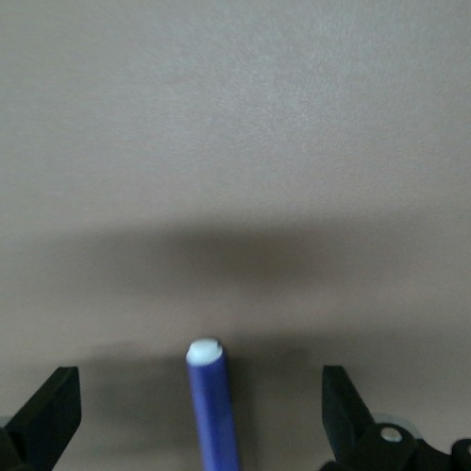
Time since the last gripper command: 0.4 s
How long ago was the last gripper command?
0.4 s ago
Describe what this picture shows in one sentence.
A blue pen-like object with a pale end is seen between two black gripper fingers against a plain greyish-beige surface with soft shadows.
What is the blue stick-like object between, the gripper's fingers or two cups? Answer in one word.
fingers
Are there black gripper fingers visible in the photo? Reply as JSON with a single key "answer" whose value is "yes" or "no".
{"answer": "yes"}
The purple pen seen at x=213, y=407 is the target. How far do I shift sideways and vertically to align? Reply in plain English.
Move 0.5 centimeters right and 1.2 centimeters down to align with the purple pen seen at x=213, y=407.
